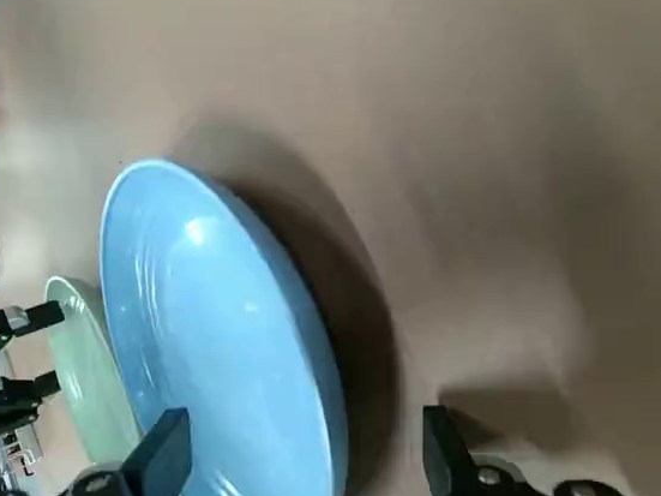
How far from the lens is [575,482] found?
0.316 feet

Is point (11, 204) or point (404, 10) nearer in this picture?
point (404, 10)

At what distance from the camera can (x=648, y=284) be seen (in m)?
0.097

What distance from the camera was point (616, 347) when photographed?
4.09 inches

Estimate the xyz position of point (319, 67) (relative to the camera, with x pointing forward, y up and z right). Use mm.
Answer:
(149, 58, -3)

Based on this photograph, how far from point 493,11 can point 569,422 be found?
0.101 meters

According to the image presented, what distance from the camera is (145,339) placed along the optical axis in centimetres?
26.3

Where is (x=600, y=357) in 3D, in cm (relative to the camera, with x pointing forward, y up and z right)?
(10.7, -2.5, 6.3)

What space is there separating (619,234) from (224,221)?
140 millimetres

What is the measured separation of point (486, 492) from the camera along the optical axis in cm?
9.3

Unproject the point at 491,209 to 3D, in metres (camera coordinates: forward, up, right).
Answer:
(0.118, 0.010, 0.041)

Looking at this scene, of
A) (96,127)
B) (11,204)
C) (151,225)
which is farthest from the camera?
(11,204)

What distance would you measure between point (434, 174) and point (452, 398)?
0.067m

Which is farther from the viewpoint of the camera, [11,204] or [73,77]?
[11,204]

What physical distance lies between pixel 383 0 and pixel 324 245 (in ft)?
0.259

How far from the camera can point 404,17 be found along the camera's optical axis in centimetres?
12.4

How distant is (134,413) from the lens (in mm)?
269

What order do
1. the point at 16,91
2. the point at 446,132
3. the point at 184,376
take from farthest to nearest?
the point at 16,91 > the point at 184,376 > the point at 446,132

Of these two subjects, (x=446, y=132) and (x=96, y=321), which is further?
(x=96, y=321)

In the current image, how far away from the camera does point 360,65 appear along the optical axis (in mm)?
138

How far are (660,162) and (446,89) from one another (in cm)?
5.2

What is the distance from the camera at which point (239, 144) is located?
7.45 inches

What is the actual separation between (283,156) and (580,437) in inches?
5.00
